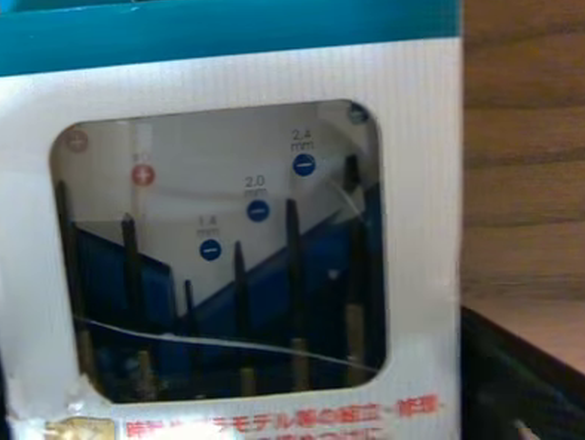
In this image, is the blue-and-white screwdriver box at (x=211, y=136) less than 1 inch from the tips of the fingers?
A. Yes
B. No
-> B. No
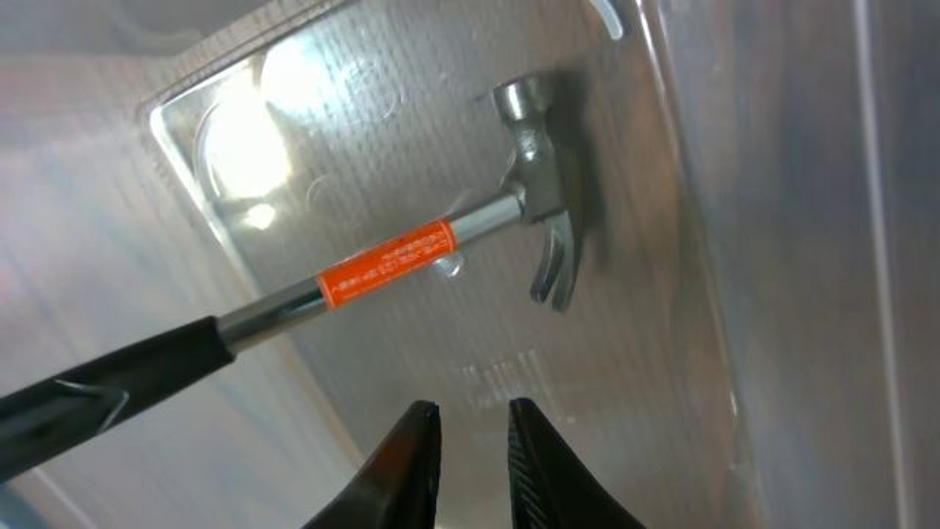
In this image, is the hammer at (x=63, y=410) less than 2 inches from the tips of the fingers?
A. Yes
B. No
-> B. No
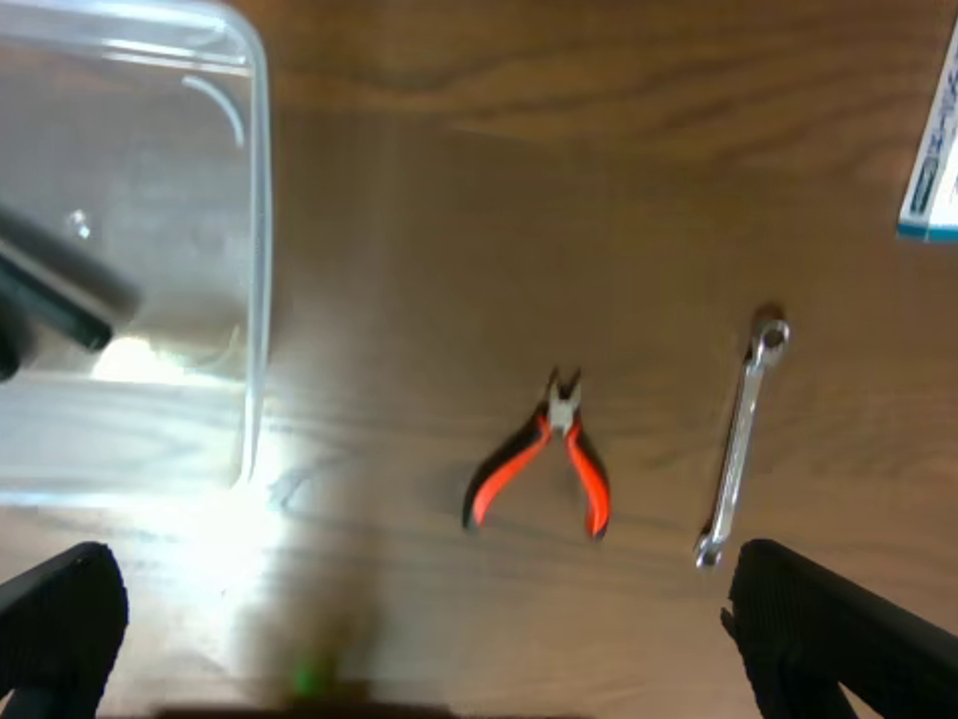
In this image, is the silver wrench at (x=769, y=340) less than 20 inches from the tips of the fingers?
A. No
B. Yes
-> B. Yes
